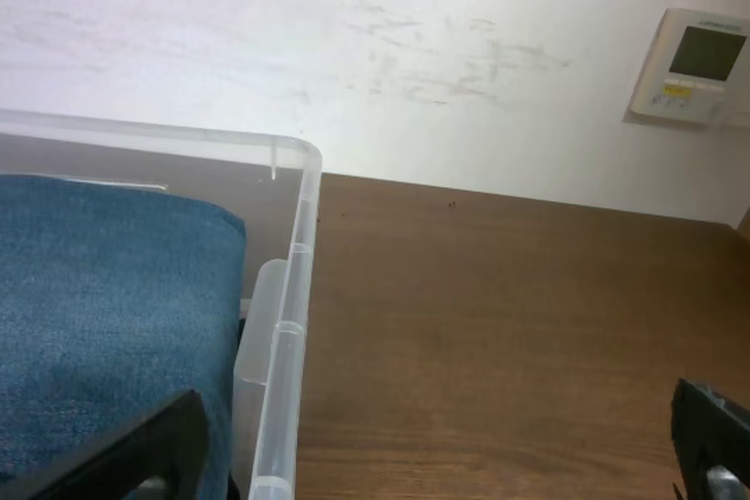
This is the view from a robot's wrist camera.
Operator: How far must the arm move sideways so the gripper is aligned with the dark jeans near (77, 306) in inches? Roughly is fine.
Robot: left: 6
Operator: distance from camera to the dark jeans in inches? Roughly is fine.
Robot: 7
